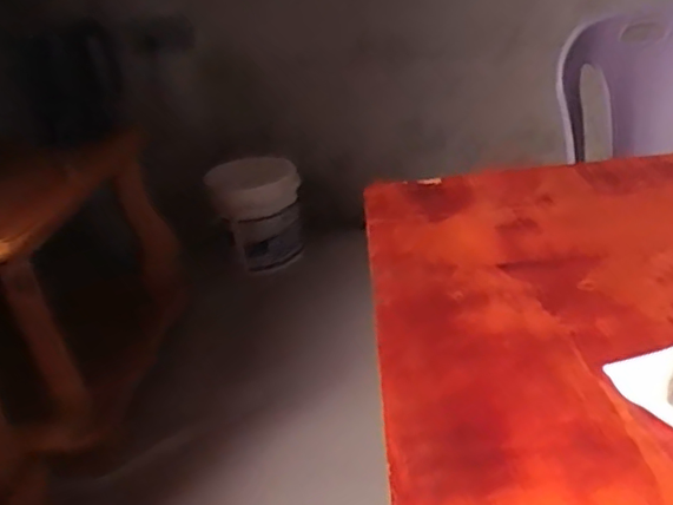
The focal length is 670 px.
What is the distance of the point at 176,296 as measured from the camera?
2.010 meters

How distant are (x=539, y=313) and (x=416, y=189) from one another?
34.8cm

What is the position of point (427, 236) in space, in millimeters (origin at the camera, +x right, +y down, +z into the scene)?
(112, -20, 832)

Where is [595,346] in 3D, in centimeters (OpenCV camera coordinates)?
(22.7, 8.2, 58.9)

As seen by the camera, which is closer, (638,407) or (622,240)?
(638,407)

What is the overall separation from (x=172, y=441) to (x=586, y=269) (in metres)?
0.907

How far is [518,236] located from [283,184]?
1.038 meters

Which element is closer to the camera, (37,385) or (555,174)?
(555,174)

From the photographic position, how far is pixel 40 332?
3.927 ft

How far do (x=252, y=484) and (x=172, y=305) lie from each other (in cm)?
82.6

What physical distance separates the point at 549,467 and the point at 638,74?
103.7cm

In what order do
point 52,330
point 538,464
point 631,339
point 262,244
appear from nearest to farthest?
point 538,464, point 631,339, point 52,330, point 262,244

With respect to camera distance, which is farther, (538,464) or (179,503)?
(179,503)

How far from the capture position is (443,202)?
2.984 feet

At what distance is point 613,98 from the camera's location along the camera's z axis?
1293 millimetres

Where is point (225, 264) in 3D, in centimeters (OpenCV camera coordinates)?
(-31.4, 3.5, 190.9)

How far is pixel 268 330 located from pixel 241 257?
345 millimetres

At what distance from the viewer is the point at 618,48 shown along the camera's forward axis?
1255 millimetres

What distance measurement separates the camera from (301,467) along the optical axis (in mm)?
1338

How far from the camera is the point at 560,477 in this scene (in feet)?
1.538

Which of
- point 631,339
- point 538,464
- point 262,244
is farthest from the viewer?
point 262,244

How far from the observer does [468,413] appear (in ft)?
1.733

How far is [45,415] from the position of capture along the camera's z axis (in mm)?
1223
